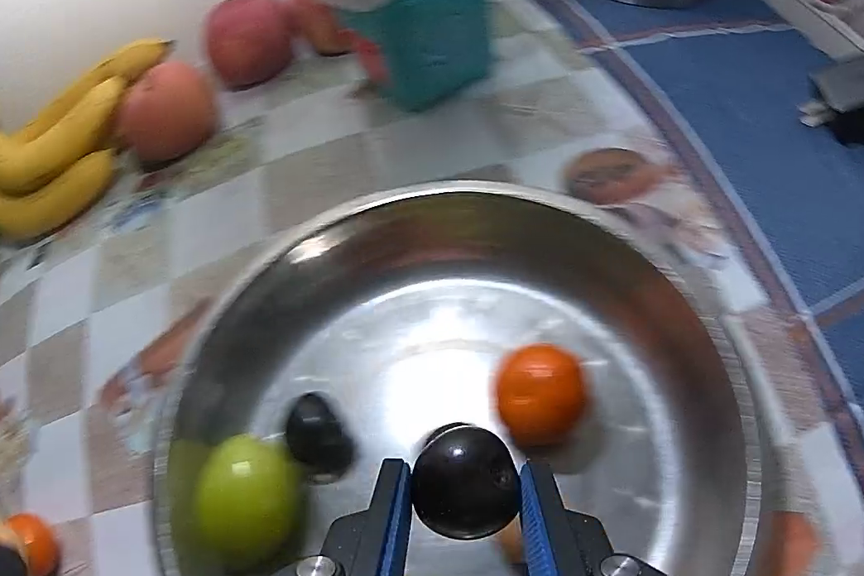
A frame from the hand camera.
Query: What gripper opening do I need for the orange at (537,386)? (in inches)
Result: About 1.2 in
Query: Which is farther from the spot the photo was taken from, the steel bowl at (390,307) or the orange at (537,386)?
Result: The steel bowl
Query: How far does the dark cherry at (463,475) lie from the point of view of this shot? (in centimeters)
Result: About 11.2 cm
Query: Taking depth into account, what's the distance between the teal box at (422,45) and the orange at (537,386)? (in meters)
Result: About 0.197 m
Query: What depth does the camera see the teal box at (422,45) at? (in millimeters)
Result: About 243 mm
